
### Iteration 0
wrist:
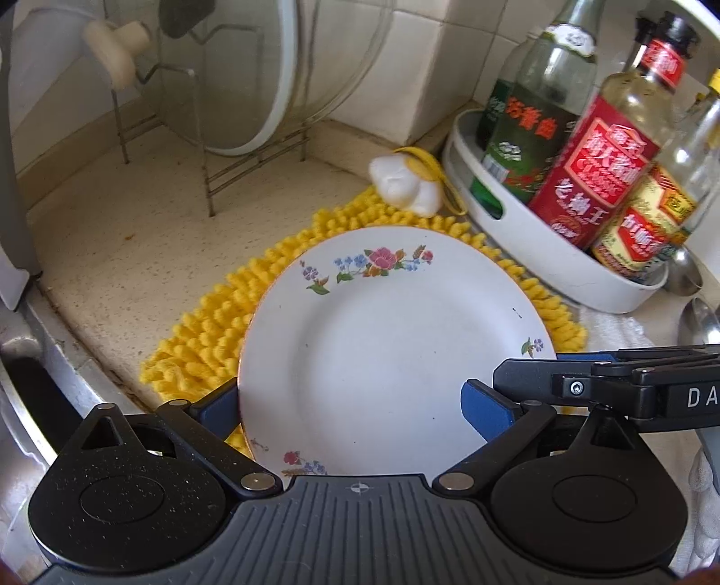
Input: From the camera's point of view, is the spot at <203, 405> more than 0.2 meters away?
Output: no
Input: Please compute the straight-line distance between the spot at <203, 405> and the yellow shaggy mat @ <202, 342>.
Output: 0.07 meters
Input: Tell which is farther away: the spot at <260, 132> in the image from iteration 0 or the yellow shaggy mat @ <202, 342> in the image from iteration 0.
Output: the spot at <260, 132> in the image from iteration 0
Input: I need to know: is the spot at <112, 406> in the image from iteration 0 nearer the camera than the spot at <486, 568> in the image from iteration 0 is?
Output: no

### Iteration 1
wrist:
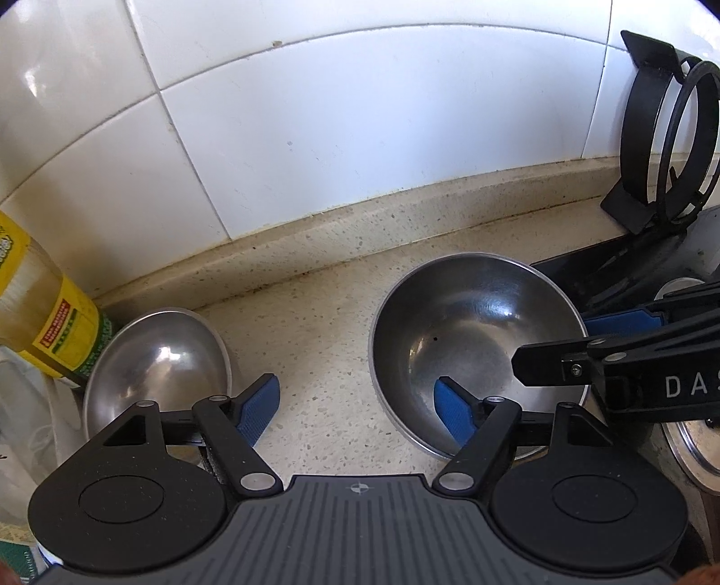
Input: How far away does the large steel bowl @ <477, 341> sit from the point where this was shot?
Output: 0.18 meters
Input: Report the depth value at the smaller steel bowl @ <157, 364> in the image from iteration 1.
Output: 0.19 meters
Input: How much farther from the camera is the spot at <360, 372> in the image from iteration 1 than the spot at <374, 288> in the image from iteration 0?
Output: 0.04 meters
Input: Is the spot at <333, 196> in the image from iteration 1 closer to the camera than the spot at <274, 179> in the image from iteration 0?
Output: yes
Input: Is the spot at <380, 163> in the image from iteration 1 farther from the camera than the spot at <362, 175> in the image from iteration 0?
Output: no
